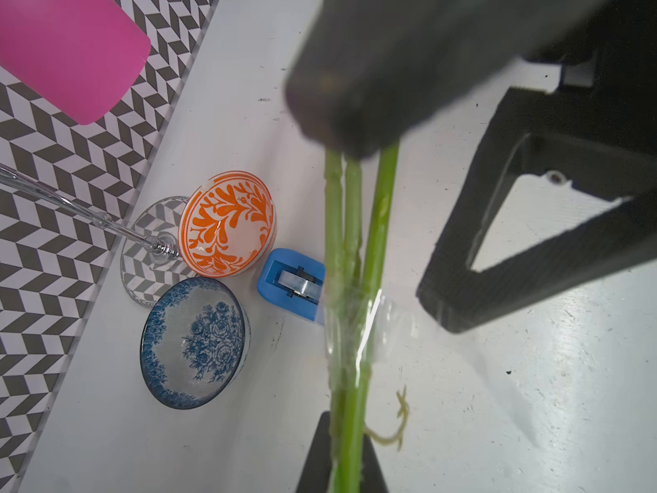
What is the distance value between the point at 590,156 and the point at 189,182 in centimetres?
43.2

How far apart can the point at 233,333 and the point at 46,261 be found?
0.278 metres

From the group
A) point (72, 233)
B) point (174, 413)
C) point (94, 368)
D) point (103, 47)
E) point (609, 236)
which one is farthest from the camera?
point (72, 233)

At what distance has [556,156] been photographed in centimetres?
8.3

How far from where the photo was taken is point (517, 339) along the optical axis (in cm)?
24.7

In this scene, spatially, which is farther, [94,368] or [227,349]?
[94,368]

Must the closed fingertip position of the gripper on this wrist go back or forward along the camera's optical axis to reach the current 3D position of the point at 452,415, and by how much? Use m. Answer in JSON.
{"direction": "forward", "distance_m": 0.149}

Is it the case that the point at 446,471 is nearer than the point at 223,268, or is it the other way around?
the point at 446,471

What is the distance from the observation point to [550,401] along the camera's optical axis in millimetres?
227

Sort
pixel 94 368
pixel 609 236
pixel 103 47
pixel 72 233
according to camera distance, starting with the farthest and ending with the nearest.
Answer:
pixel 72 233 → pixel 94 368 → pixel 103 47 → pixel 609 236

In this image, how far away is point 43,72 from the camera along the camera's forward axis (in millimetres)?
179

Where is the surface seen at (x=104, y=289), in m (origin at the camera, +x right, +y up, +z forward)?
(-0.320, -0.060, 0.390)

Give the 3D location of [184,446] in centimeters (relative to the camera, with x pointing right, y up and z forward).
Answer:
(-16.0, -20.9, 29.3)

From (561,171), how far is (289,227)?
0.281m

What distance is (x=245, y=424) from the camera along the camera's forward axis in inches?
11.16

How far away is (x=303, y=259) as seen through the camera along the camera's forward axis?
27.8 cm

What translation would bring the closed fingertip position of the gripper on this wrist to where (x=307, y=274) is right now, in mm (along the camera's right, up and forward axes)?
(-20, 29, 179)

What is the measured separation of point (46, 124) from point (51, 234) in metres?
0.128

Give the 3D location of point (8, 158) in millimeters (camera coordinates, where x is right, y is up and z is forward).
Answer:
(-366, 93, 324)

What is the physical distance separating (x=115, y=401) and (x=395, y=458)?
33.8 cm

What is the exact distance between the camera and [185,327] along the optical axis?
0.310m

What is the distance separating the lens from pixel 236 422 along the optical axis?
0.939 ft

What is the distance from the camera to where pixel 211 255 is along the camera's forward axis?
31.4 centimetres

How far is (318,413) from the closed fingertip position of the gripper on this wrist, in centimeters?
20.5

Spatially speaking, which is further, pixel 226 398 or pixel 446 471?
pixel 226 398

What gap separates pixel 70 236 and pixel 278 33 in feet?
1.342

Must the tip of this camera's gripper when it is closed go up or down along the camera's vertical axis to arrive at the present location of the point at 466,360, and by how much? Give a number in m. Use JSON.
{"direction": "down", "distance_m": 0.043}
